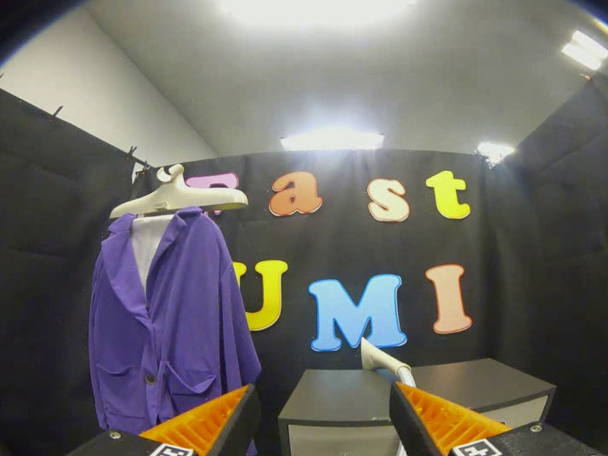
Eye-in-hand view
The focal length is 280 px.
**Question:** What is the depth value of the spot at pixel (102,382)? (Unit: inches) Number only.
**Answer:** 15.9

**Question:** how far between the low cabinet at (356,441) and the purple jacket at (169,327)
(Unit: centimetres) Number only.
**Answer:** 40.0

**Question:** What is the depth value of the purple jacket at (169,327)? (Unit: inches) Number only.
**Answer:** 16.9

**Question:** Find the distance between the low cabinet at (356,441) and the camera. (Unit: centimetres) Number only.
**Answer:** 32.0

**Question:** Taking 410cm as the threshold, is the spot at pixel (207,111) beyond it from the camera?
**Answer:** No

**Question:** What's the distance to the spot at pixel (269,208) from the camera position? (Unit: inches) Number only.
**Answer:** 46.8

